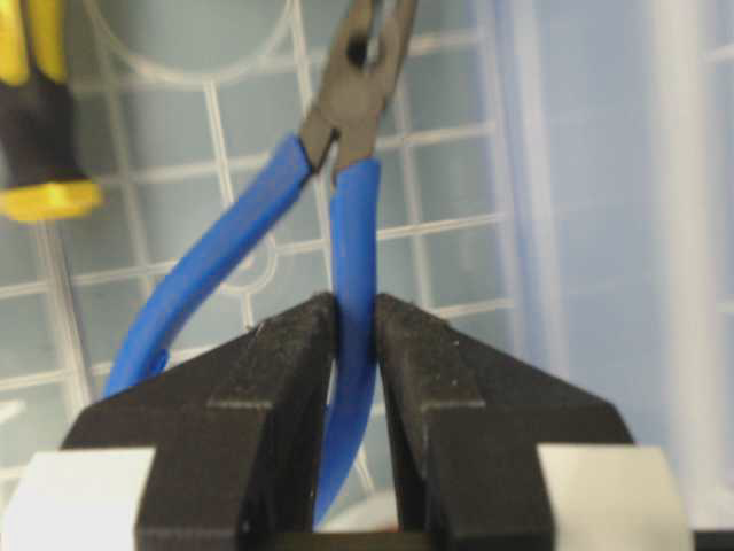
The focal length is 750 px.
1. So is pixel (x=262, y=78) further from the camera than 9 centimetres, would you say? Yes or no?
Yes
2. Distance, pixel (x=124, y=175) to pixel (x=262, y=78)? Give it in cm. Leave out the unit.
5
3. Say how far pixel (x=174, y=137) is from pixel (x=341, y=511). Give it in cm. Leave out the unit.
12
4. Work out how far pixel (x=135, y=87) is from pixel (x=383, y=265). Give it in cm. Leave out the unit.
8
5. How far away from the viewer does pixel (x=135, y=87) sit? Give it in cm. Leave out the unit.
20
6. camera to pixel (x=124, y=175) distance pls
Give it in cm. Leave out the unit.
21
